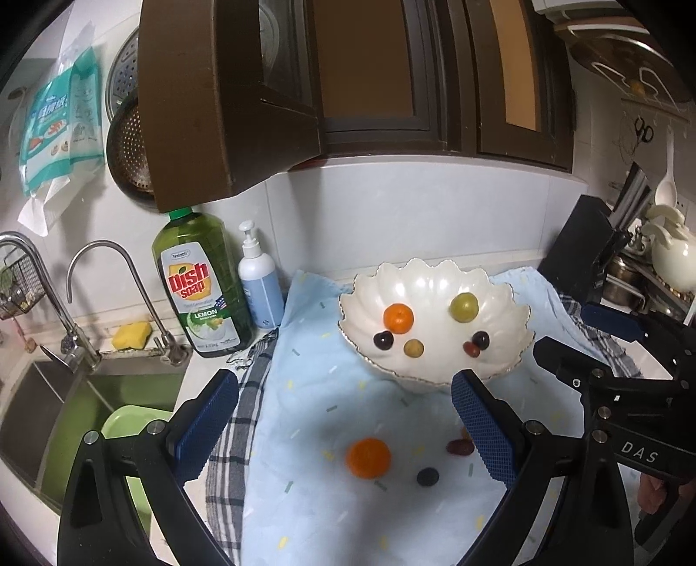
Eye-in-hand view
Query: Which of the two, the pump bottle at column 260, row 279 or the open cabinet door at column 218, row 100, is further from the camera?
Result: pump bottle
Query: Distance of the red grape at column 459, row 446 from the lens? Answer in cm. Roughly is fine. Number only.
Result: 24
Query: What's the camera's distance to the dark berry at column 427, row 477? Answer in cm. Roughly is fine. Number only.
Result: 21
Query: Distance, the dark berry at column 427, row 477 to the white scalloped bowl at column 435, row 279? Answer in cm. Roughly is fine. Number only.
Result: 34
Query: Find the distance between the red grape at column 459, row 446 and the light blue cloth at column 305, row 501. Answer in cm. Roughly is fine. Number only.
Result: 17
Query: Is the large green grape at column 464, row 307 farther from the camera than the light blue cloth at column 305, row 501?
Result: yes
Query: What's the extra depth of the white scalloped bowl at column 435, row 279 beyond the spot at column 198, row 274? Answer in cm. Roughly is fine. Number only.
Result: 15
